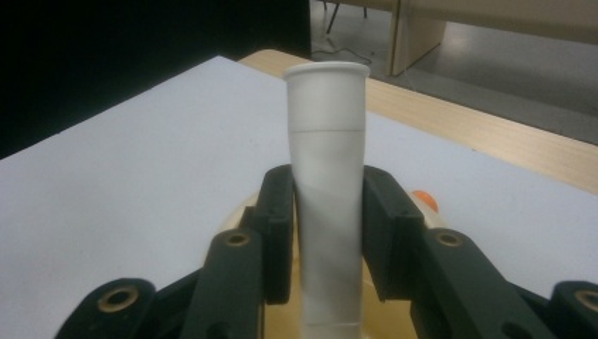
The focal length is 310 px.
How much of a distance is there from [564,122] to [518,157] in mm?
1434

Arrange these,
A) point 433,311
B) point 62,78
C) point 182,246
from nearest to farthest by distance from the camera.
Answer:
point 433,311 < point 182,246 < point 62,78

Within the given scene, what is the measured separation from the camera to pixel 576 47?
1.787 meters

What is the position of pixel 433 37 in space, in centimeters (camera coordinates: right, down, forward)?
(81.8, -80.0, 183.1)

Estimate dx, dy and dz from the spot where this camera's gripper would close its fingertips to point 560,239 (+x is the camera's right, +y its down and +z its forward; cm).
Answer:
(17.6, 4.0, 10.2)

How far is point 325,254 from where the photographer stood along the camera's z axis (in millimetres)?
84

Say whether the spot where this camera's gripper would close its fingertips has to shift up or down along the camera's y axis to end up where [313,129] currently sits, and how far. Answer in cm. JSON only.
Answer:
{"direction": "up", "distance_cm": 1.9}

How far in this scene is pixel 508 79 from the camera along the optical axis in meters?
1.613

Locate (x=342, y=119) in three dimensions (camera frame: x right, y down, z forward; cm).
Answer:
(1.1, -1.3, 7.6)

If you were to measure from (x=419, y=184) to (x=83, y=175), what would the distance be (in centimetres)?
32.7

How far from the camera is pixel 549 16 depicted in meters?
1.163

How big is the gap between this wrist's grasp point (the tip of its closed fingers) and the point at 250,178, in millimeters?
182

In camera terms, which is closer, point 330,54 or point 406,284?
point 406,284

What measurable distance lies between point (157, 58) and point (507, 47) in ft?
6.702

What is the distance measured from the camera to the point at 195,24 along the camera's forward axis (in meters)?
0.840

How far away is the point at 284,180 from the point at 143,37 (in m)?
0.812

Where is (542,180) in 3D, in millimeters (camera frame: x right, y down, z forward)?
(204, 8, 253)

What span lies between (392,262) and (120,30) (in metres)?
0.818

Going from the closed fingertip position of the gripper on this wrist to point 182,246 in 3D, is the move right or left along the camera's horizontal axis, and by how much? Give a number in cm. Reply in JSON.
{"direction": "left", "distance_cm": 9.9}

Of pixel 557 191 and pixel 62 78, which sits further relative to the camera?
pixel 62 78

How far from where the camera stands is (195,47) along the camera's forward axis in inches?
33.91

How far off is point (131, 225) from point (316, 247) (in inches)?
8.97

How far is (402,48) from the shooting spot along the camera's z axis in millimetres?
1568

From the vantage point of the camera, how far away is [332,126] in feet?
0.250

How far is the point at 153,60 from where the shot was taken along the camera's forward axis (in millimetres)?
768

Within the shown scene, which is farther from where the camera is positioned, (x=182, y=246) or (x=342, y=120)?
(x=182, y=246)

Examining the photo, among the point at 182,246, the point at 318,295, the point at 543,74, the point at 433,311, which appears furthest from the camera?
the point at 543,74
